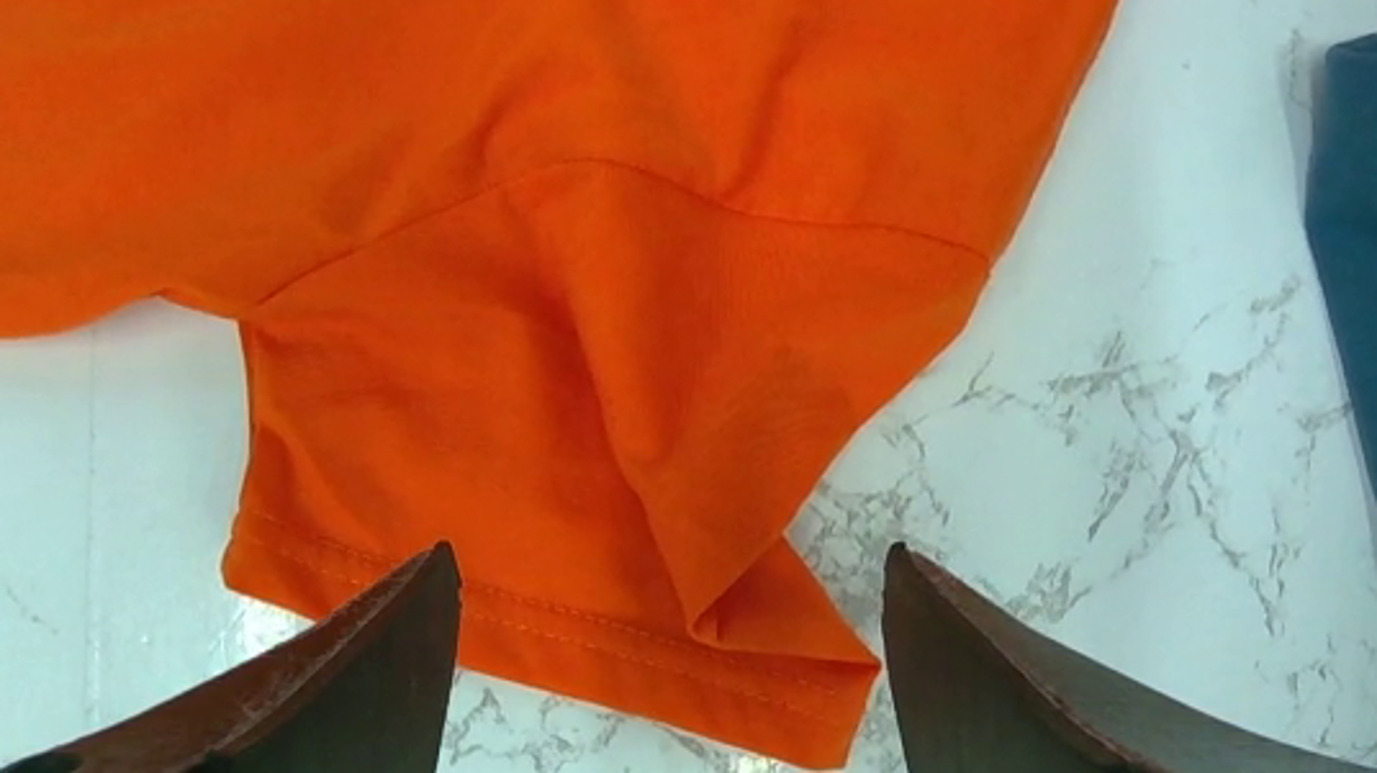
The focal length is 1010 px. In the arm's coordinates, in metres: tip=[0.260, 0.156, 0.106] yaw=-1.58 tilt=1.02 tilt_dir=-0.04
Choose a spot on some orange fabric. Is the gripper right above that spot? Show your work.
Orange fabric: at (592, 152)
Where the gripper would land: (653, 581)
Offset right in the image ~ -0.014 m
Offset up in the image ~ 0.100 m
Image right, in the arm's axes = (cos(yaw), sin(yaw)) = (cos(-1.58), sin(-1.58)) = (-0.009, -1.000)
Image up, in the arm's axes = (-sin(yaw), cos(yaw)) = (1.000, -0.009)
Move = offset right * image right + offset up * image up = -0.014 * (-0.009, -1.000) + 0.100 * (1.000, -0.009) = (0.100, 0.013) m
Goal = tip + move = (0.260, 0.156) + (0.100, 0.013) = (0.360, 0.169) m
Distance to move = sqrt(0.100**2 + 0.013**2) = 0.101 m
Lined up (within 0.02 m)? 0.101 >= 0.02, so no
